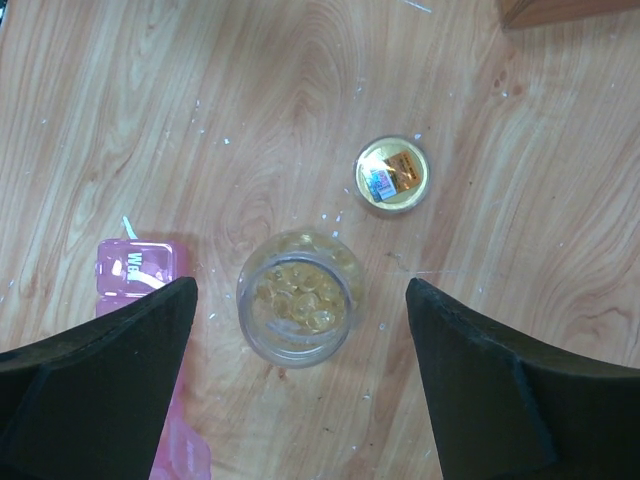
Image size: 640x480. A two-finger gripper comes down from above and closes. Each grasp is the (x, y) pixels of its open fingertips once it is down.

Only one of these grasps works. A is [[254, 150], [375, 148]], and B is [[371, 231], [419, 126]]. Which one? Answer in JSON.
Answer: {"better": "B", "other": "finger_hits_object"}

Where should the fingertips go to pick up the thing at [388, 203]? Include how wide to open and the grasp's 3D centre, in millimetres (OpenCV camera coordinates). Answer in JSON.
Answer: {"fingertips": [[354, 131], [428, 219]], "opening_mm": 60, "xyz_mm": [39, -33, 205]}

